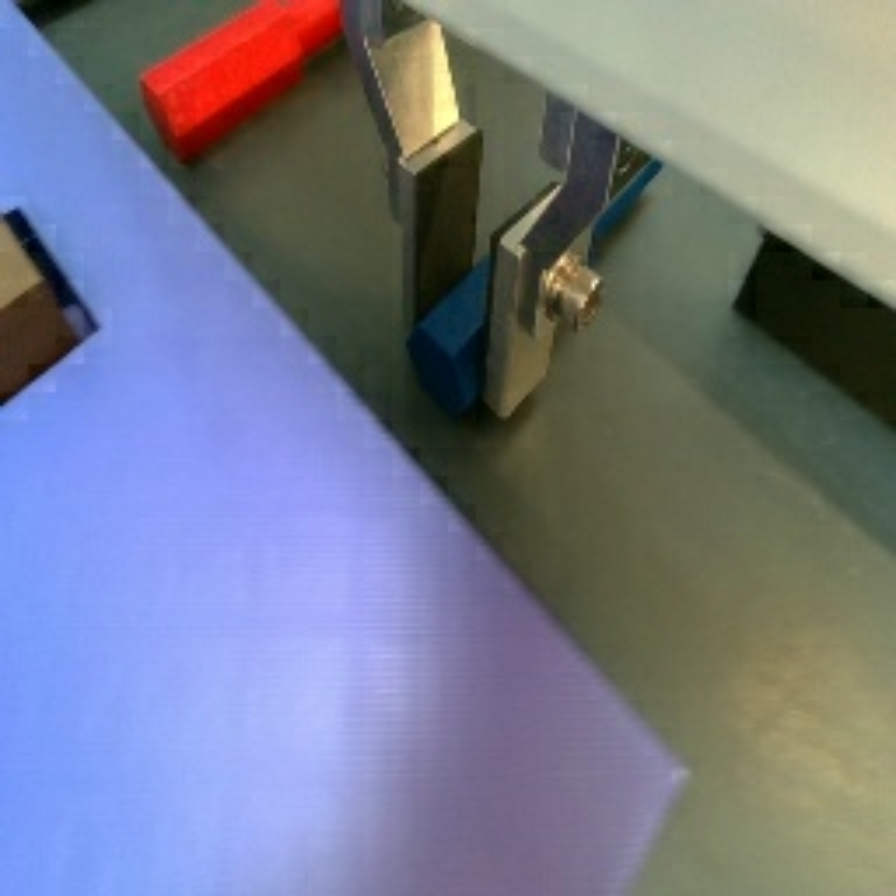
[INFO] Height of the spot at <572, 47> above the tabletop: 85 mm
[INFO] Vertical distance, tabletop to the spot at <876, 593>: 0 mm
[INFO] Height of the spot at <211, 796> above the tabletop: 54 mm
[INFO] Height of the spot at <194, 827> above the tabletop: 53 mm
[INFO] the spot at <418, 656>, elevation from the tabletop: 54 mm
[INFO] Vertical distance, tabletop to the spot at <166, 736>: 53 mm
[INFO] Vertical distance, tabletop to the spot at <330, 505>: 54 mm
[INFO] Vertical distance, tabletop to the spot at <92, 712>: 53 mm
